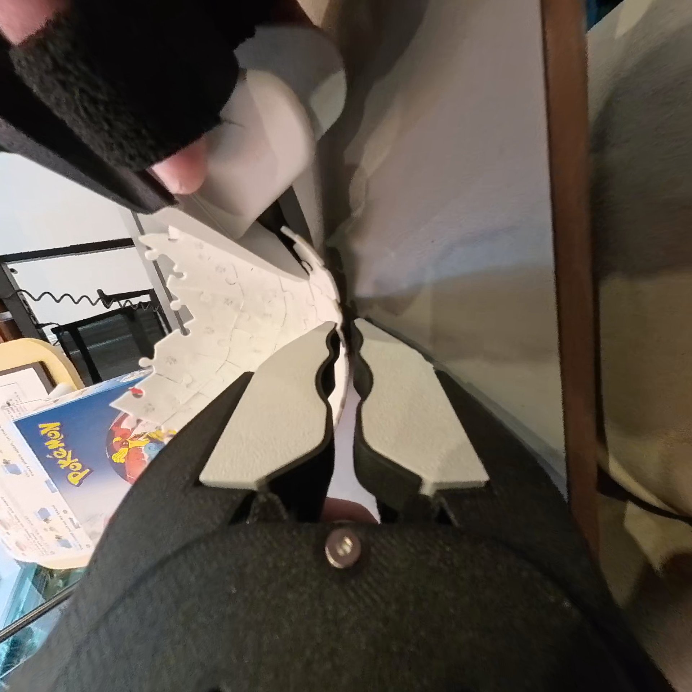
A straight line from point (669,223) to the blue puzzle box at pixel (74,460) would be 46 cm long.
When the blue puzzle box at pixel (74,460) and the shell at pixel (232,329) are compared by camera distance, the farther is the blue puzzle box.
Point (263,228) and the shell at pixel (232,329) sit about 8 cm from each other.
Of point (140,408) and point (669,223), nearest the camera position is point (669,223).
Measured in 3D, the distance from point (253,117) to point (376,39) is 5 cm.
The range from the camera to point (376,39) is 9 cm.
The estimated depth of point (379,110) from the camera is 9 cm.
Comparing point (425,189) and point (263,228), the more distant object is point (263,228).
